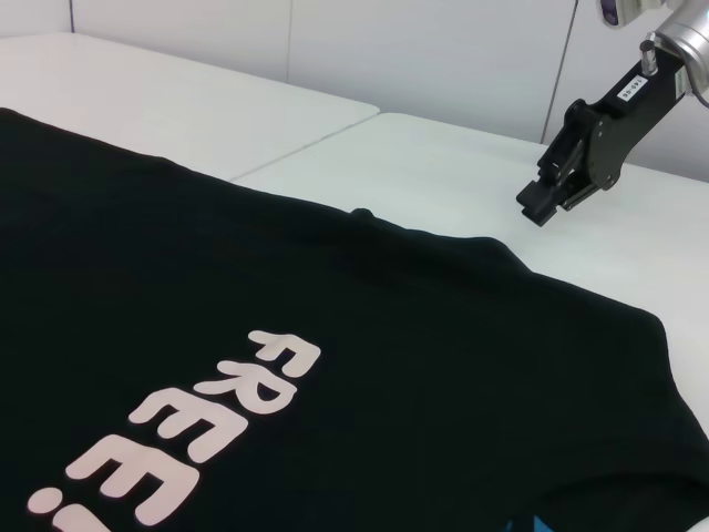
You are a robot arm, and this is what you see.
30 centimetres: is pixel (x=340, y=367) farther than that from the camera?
yes
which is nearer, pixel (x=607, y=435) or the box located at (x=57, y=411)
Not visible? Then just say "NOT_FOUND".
NOT_FOUND
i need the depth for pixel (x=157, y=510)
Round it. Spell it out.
twenty-eight centimetres
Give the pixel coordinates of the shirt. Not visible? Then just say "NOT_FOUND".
(x=332, y=331)
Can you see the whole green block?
no
